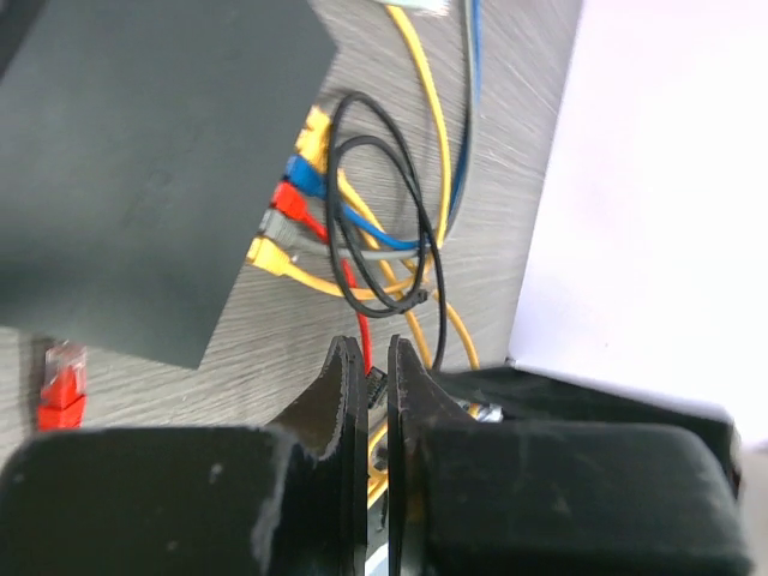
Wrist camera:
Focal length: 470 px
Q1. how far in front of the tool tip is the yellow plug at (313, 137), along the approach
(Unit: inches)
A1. 4.7in

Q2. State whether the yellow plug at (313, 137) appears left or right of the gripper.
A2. left

